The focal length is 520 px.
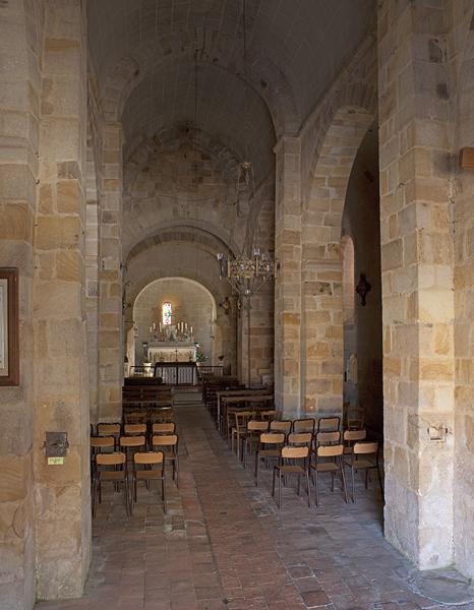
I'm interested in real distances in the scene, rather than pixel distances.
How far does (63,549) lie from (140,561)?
0.91 m

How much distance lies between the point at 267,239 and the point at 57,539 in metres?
11.8

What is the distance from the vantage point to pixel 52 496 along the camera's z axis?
4.34 metres

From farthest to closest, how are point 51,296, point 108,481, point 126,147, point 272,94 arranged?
point 126,147 > point 272,94 > point 108,481 > point 51,296

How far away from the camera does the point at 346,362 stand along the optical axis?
1418cm

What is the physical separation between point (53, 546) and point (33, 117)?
350 cm

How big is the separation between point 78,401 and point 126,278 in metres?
18.3

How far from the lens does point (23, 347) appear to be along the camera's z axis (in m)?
4.01

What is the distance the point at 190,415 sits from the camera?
14406 millimetres

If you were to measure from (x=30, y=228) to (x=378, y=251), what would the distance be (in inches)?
411

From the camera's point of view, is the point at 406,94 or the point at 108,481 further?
the point at 108,481

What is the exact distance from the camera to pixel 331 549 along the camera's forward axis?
5.23 metres

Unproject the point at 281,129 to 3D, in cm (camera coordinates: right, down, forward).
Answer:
(90, -358, 1064)

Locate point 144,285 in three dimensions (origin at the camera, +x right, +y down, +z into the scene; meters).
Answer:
(-4.02, -0.87, 22.81)

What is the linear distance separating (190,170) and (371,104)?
31.8 feet

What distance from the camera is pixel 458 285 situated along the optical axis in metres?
4.89

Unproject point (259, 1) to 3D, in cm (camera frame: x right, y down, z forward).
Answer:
(40, -534, 918)

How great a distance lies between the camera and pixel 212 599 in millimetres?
4219

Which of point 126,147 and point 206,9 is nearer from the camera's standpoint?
point 206,9

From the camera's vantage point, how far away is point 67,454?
4.36 metres

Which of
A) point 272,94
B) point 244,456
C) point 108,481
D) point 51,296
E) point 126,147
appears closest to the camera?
point 51,296

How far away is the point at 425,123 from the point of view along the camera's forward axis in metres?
5.00

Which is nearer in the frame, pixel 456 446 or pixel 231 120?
pixel 456 446
